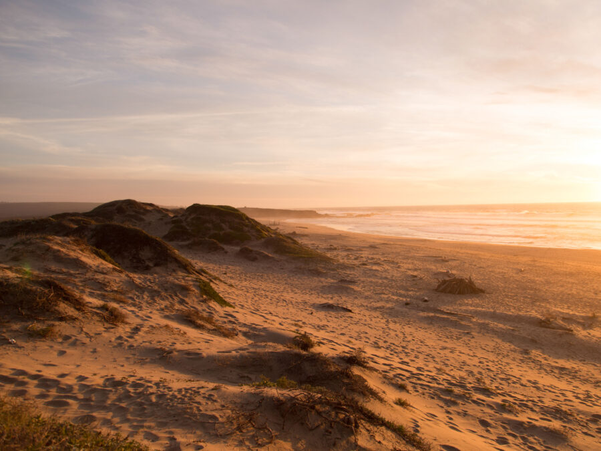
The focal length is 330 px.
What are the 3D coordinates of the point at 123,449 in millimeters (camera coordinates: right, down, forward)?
(-1778, 2250, 3299)

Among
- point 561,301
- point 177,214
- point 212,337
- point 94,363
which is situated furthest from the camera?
point 177,214

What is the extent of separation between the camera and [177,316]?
352 inches

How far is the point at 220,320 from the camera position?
9.67 metres

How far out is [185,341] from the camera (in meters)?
7.12

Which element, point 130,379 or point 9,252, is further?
point 9,252

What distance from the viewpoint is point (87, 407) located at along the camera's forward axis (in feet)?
13.7

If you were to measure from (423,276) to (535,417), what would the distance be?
1310 cm

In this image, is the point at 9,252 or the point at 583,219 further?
the point at 583,219

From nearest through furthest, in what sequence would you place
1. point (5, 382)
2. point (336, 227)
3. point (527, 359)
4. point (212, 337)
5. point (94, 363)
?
point (5, 382), point (94, 363), point (212, 337), point (527, 359), point (336, 227)

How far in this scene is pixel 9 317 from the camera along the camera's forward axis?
19.7ft

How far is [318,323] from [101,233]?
10.8 meters

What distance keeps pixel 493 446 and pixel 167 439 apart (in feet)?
17.3

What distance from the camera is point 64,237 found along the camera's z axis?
11.3 metres

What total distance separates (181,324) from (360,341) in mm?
5232

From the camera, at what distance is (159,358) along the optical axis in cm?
610

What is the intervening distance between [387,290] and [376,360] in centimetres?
881

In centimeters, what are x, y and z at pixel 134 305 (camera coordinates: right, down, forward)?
(-446, 213, 884)

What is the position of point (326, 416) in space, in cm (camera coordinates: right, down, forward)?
(36, 264, 454)

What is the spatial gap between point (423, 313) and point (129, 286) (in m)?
11.0

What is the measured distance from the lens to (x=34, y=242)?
9.73 meters

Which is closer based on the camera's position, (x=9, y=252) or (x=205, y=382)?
(x=205, y=382)

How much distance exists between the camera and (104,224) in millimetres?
15906
